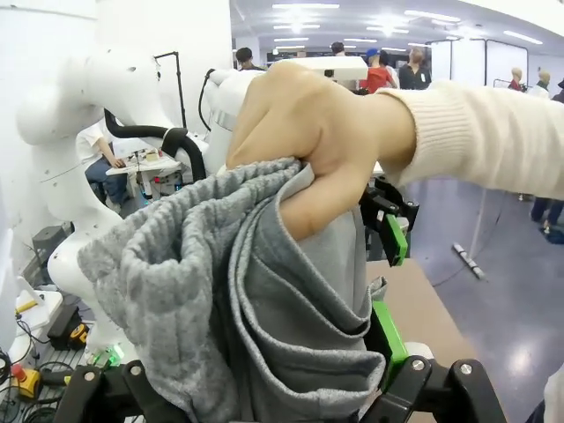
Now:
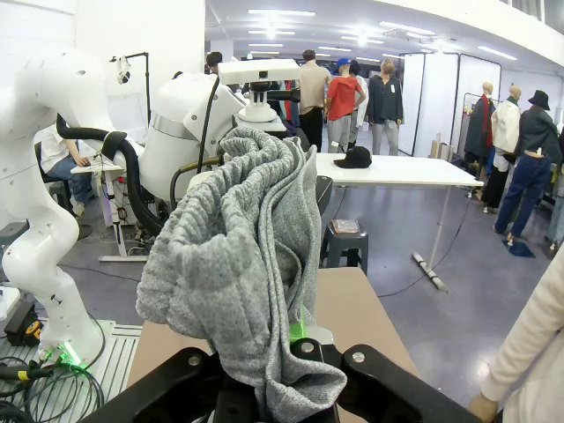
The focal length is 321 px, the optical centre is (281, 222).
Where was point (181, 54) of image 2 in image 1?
[210, 51]
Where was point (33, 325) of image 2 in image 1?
[78, 329]
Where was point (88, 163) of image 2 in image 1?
[123, 164]
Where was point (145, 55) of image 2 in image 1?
[175, 54]
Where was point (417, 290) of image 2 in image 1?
[459, 280]
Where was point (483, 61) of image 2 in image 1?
[509, 46]
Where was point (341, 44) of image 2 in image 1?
[367, 35]
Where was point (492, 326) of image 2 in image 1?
[532, 315]
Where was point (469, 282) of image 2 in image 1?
[509, 271]
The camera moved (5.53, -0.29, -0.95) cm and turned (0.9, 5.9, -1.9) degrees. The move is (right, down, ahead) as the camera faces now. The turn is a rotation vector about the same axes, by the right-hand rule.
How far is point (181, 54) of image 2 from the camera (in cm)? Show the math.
In image 1: (210, 51)
Lens distortion: too large to triangulate
Depth ≈ 350.5 cm
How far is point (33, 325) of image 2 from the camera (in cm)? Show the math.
In image 1: (78, 329)
Lens distortion: too large to triangulate
Depth ≈ 74.0 cm
